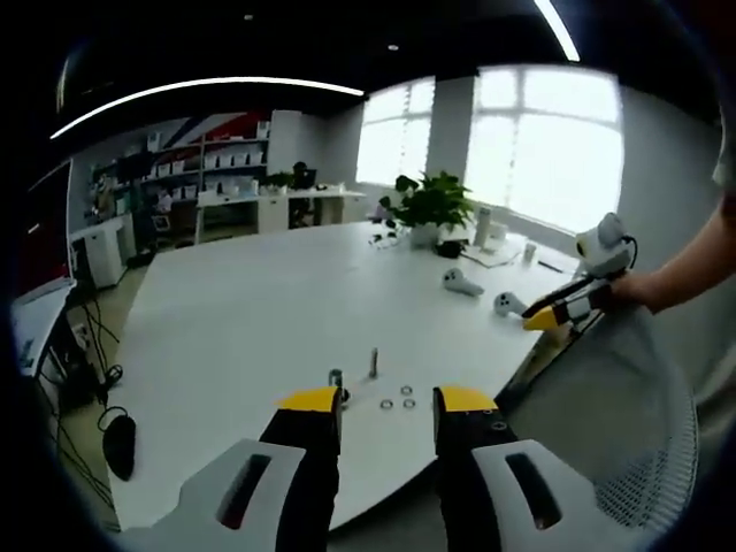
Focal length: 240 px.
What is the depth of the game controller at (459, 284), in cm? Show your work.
True span: about 11.3 cm
Edges: (445, 273), (474, 296)
Span in the image = sqrt((474 - 445)^2 + (296 - 273)^2) = 37 px
Depth = focal length * true span / span in the image = 240 * 11.3 / 37 = 73.3 cm
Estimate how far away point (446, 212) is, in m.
1.052
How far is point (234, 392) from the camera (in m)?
0.302
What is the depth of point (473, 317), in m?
0.589
